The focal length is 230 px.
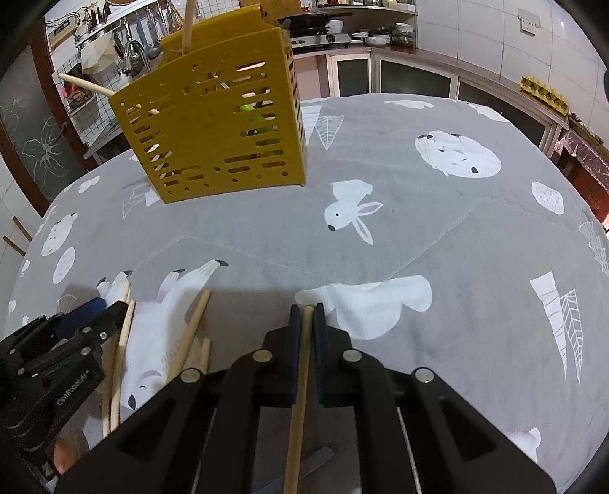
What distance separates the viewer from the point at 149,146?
0.515 ft

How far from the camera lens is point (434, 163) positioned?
7.39 inches

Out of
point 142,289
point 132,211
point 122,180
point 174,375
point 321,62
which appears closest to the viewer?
point 174,375

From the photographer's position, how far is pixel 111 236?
192mm

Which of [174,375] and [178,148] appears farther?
[178,148]

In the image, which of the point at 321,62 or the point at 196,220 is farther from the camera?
the point at 321,62

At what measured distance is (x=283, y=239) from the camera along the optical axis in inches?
6.20

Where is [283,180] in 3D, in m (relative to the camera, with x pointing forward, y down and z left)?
(0.190, -0.058, 0.018)

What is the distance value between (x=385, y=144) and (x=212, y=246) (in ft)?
0.618

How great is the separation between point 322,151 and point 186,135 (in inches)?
5.03

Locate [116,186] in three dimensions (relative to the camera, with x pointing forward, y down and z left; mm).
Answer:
(258, -96, 284)

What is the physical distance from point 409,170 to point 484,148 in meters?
0.136

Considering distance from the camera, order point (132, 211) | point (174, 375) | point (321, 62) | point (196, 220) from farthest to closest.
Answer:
point (321, 62) → point (132, 211) → point (196, 220) → point (174, 375)

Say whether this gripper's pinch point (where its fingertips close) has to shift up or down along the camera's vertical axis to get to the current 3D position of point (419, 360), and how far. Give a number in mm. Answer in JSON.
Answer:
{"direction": "down", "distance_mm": 20}

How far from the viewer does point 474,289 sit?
116 millimetres

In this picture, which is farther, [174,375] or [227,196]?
[227,196]

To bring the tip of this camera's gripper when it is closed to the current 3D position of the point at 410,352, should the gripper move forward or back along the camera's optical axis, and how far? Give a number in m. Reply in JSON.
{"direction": "back", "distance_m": 0.026}

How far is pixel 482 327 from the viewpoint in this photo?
0.101 metres

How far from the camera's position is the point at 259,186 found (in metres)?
0.195

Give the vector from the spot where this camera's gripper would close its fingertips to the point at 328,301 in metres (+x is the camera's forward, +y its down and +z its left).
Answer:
(-0.001, -0.008, -0.011)

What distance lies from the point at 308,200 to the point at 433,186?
0.107 m

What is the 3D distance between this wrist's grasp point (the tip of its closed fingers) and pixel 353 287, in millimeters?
30

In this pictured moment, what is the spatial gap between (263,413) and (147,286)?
12.6 cm

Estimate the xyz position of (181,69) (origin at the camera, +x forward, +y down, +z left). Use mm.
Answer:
(107, -123, 85)

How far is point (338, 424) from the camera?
0.088 metres

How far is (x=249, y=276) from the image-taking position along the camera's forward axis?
0.143 m

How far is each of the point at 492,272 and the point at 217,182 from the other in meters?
0.227
